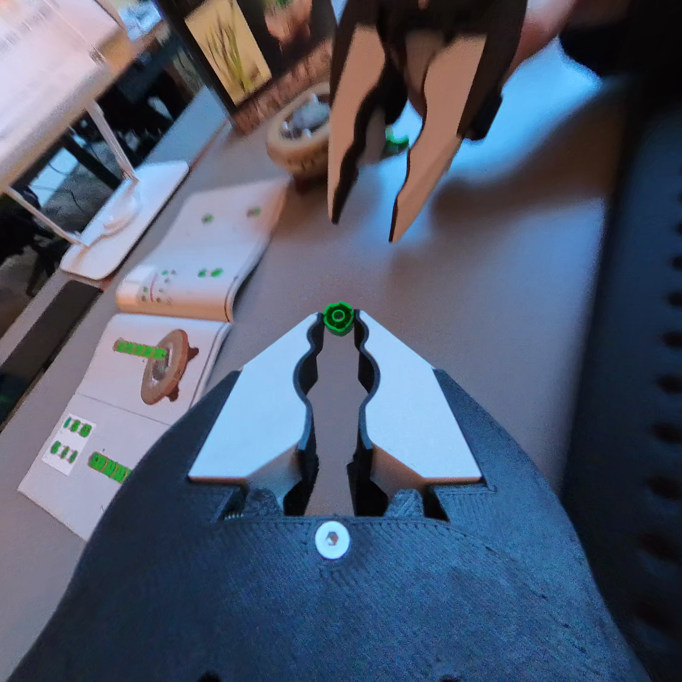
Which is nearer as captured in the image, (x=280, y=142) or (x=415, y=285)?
(x=415, y=285)

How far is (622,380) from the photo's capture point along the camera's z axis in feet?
0.426

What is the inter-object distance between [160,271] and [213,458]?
322mm

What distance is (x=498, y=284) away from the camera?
191 mm

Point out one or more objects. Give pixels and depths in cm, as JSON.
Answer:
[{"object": "grey table", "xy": [461, 295], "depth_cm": 19.7}, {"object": "woven bowl", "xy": [295, 147], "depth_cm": 25.3}]

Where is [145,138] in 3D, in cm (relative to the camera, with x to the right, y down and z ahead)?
(-105.4, -109.0, 154.0)

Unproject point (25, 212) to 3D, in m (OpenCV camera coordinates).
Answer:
(-1.877, -0.761, 1.700)

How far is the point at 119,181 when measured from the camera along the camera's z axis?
161.8cm

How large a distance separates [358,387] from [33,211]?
0.468 metres

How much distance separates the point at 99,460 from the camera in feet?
0.829

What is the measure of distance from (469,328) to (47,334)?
0.515 meters

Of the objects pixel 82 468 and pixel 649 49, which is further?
pixel 82 468

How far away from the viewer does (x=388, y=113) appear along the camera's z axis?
198 millimetres

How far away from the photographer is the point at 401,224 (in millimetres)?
181

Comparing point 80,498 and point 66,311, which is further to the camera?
point 66,311

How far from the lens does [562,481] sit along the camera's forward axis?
135 mm

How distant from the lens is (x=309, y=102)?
281 millimetres

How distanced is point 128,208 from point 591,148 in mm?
559
